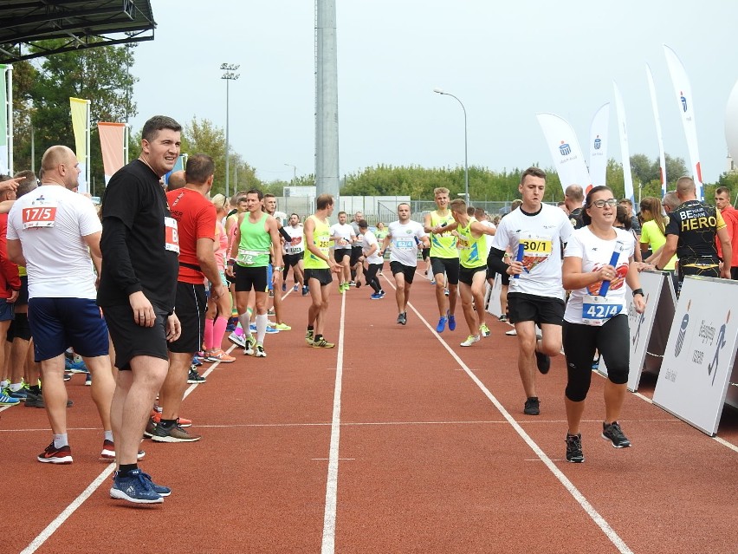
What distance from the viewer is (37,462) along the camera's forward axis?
732 centimetres

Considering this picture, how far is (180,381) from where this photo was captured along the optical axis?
795 centimetres

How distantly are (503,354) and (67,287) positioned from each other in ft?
26.1

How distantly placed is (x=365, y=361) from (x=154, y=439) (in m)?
5.46

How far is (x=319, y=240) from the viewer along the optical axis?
573 inches

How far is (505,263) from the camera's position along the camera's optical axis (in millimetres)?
9234

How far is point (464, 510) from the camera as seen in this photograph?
593 cm

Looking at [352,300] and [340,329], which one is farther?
[352,300]

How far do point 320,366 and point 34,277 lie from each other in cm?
600

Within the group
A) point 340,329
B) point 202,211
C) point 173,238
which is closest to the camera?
point 173,238

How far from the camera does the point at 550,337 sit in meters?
9.05

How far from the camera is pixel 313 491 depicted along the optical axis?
6.42 metres

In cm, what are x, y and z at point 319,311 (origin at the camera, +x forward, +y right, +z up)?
(1453, -71, -50)

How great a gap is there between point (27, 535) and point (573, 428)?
382cm

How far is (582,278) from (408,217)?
1177 centimetres

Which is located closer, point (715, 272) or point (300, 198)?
point (715, 272)

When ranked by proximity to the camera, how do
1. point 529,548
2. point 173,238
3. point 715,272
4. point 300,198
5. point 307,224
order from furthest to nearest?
point 300,198, point 307,224, point 715,272, point 173,238, point 529,548

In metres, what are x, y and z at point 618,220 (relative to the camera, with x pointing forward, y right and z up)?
(11.30, 2.79, 0.63)

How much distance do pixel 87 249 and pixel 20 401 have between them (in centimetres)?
347

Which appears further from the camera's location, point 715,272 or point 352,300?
point 352,300

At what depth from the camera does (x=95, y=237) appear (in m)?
7.07

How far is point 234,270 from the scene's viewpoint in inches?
557

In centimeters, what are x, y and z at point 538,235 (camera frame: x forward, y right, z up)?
(923, 154, 38)
